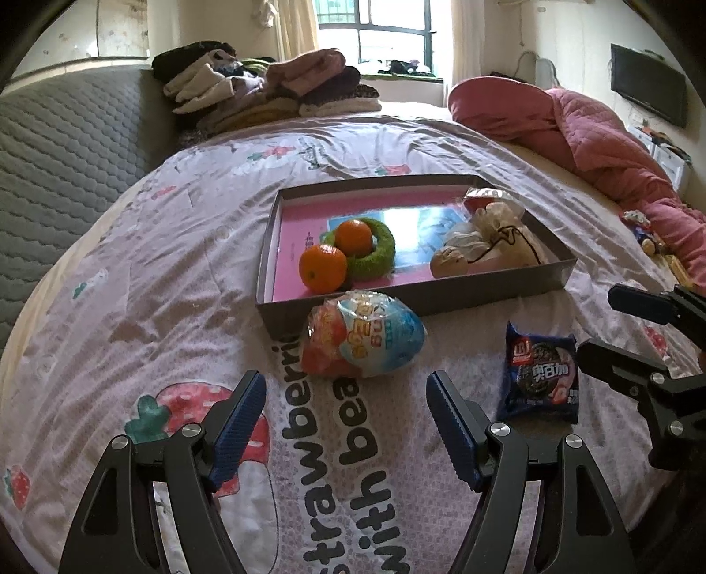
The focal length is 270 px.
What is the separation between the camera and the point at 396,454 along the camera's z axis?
0.459 feet

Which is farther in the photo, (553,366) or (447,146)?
(447,146)

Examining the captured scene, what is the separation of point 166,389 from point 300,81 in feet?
4.164

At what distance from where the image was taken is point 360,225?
0.813 ft

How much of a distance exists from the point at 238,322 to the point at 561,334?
0.281 m

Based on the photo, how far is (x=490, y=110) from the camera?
64.8 cm

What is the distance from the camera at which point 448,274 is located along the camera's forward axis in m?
0.214

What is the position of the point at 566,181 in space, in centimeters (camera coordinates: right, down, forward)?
(55.4, -30.8, 47.4)

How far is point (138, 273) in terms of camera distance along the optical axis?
0.906ft

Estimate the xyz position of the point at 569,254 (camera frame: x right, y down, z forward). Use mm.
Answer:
(231, -50, 213)

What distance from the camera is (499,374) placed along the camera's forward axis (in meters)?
0.167

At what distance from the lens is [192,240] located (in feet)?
1.022

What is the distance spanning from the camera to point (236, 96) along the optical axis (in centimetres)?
89.7

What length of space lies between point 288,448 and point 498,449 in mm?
120

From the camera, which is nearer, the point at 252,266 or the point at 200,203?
the point at 252,266

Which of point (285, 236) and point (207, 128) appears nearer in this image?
point (285, 236)

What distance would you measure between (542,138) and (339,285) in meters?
0.876

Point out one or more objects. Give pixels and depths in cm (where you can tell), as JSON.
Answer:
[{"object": "shallow grey box", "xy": [441, 300], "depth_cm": 20.4}, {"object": "pink quilt", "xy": [596, 132]}, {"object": "green ring", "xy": [374, 260]}, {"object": "wrapped toy egg", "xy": [363, 338], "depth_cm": 14.9}, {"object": "blue cookie packet", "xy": [539, 370], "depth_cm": 14.1}, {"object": "grey headboard", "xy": [67, 145]}]
